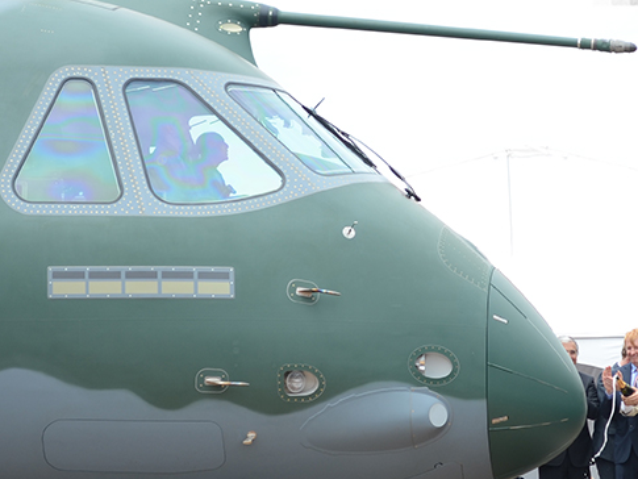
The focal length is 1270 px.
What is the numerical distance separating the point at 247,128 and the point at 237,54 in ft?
3.47

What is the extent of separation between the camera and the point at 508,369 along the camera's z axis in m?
7.34

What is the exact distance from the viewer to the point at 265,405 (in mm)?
7230

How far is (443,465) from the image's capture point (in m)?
7.32

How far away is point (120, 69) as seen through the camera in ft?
25.6

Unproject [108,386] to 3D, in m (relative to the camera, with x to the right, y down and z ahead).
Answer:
(-1.18, 0.83, 7.20)

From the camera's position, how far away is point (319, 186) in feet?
25.2

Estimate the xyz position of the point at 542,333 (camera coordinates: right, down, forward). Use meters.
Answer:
(1.36, 0.57, 7.68)

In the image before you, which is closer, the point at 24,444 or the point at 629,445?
the point at 24,444

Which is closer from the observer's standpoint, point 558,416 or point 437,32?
point 558,416

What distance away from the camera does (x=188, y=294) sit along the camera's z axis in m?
7.28

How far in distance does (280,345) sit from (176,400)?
66 cm

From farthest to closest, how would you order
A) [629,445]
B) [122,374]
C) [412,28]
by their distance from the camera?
1. [629,445]
2. [412,28]
3. [122,374]

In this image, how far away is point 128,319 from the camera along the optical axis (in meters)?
7.24

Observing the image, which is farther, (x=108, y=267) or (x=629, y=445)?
(x=629, y=445)

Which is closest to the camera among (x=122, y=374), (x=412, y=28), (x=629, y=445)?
(x=122, y=374)

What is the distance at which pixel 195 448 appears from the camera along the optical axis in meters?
7.28

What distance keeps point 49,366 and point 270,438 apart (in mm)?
1307

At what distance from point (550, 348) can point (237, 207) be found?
6.76 ft

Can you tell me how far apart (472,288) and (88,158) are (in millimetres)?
2387

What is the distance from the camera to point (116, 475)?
7.32 m

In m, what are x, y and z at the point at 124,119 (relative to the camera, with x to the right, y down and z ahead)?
(-1.15, -0.71, 7.63)

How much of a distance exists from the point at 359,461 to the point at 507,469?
34.8 inches
